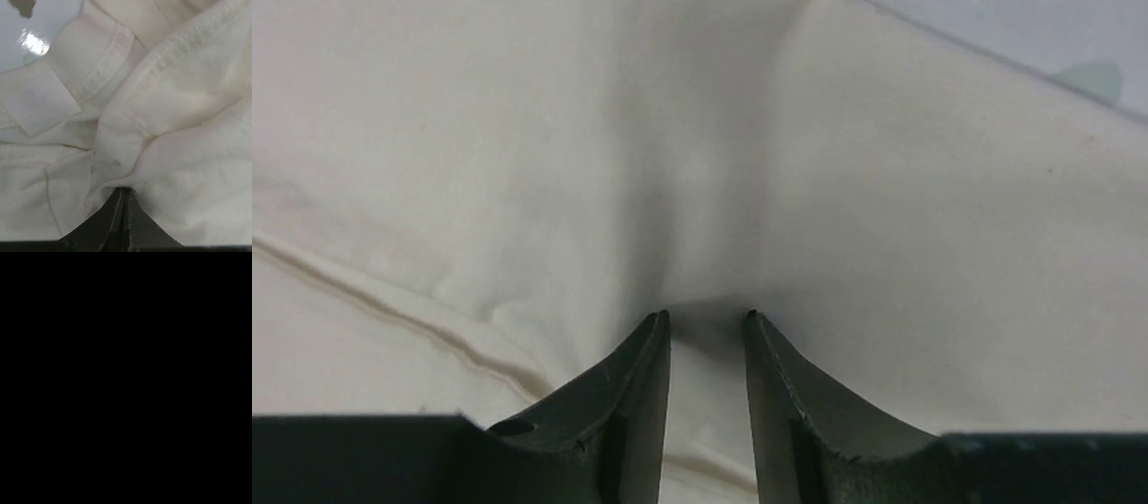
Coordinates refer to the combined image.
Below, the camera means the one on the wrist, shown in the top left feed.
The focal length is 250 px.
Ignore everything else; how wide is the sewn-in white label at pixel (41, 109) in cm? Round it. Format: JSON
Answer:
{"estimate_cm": 3}
